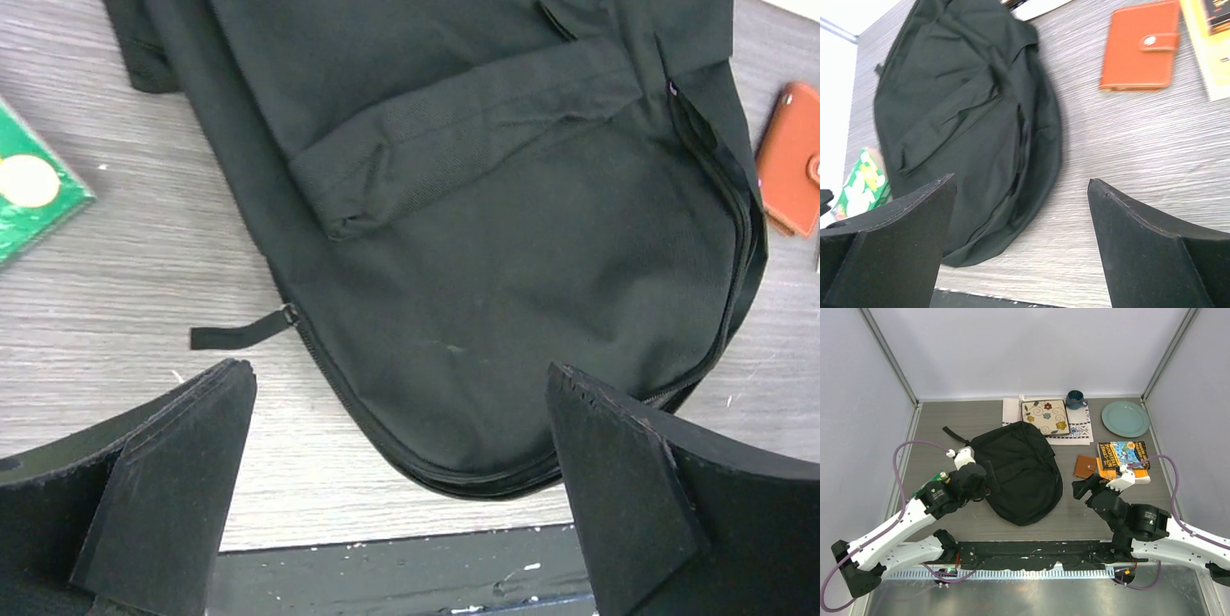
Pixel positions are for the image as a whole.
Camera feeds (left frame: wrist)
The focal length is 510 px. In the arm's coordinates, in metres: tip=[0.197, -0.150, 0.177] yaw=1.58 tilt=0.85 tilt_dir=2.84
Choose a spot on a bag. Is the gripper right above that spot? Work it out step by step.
Bag: at (513, 231)
Going straight down, the gripper lands at: (331, 333)
Offset right in the image ≈ 0.119 m
Offset up in the image ≈ 0.054 m
Image right, in the arm's axes = (cos(yaw), sin(yaw)) = (cos(1.58), sin(1.58)) = (-0.009, 1.000)
Image up, in the arm's axes = (-sin(yaw), cos(yaw)) = (-1.000, -0.009)
Move = offset right * image right + offset up * image up = 0.119 * (-0.009, 1.000) + 0.054 * (-1.000, -0.009) = (-0.055, 0.119) m
Target = tip + move = (0.197, -0.150) + (-0.055, 0.119) = (0.142, -0.031) m
Length of the move = sqrt((-0.055)^2 + 0.119^2) = 0.131 m
Lined up (within 0.02 m)? 0.131 >= 0.02, so no
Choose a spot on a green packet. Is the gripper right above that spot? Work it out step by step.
Green packet: at (33, 193)
Going straight down, the gripper lands at: (331, 333)
Offset right in the image ≈ -0.132 m
Offset up in the image ≈ 0.066 m
Image right, in the arm's axes = (cos(yaw), sin(yaw)) = (cos(1.58), sin(1.58)) = (-0.009, 1.000)
Image up, in the arm's axes = (-sin(yaw), cos(yaw)) = (-1.000, -0.009)
Move = offset right * image right + offset up * image up = -0.132 * (-0.009, 1.000) + 0.066 * (-1.000, -0.009) = (-0.065, -0.133) m
Target = tip + move = (0.197, -0.150) + (-0.065, -0.133) = (0.132, -0.283) m
Length of the move = sqrt((-0.065)^2 + (-0.133)^2) = 0.148 m
Lined up (within 0.02 m)? 0.148 >= 0.02, so no
